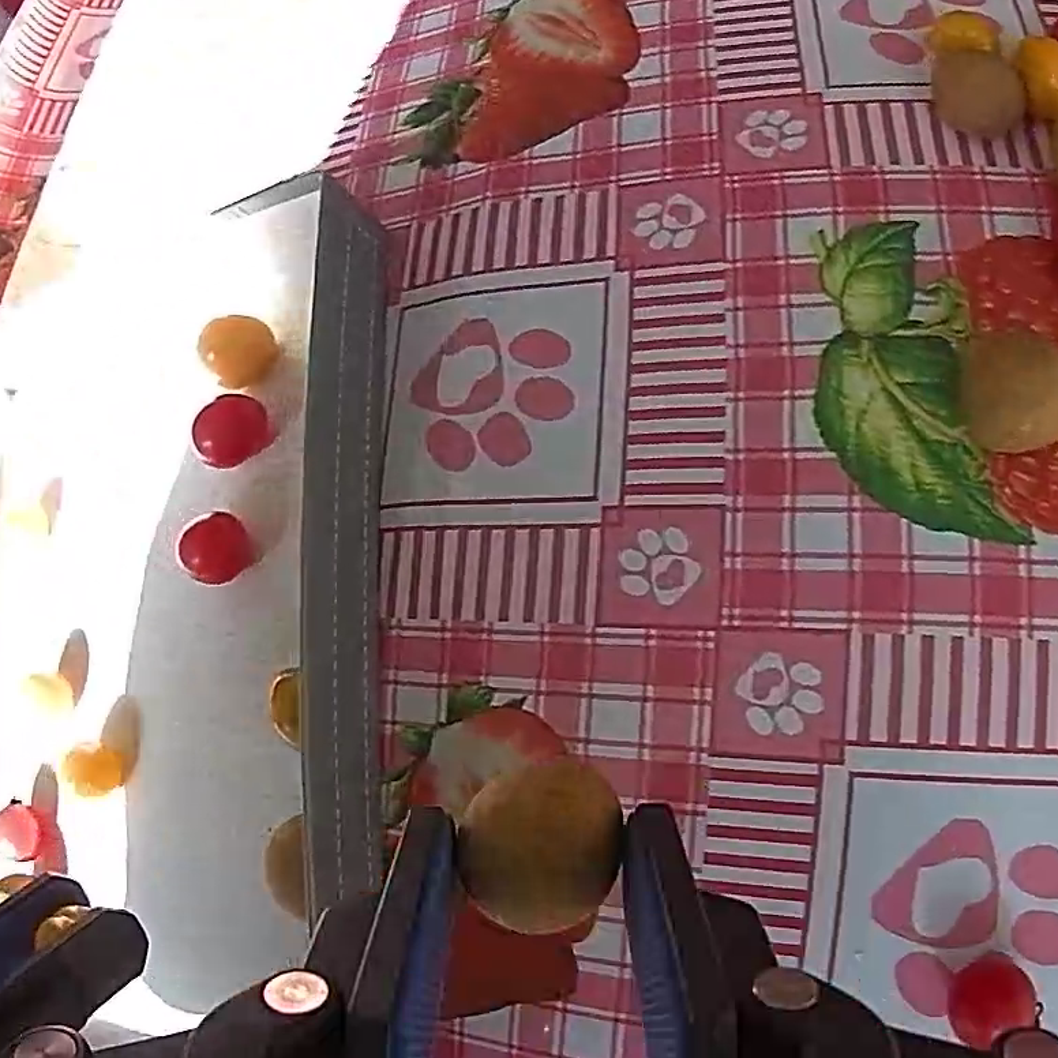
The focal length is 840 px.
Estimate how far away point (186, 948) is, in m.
0.232
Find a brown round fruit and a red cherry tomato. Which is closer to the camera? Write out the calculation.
Brown round fruit: pixel (543, 826), depth ~ 11.2 cm
Red cherry tomato: pixel (990, 993), depth ~ 14.5 cm
Comparison: 11.2 < 14.5
Answer: brown round fruit
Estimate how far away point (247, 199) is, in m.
0.222
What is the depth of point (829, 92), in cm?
19.0
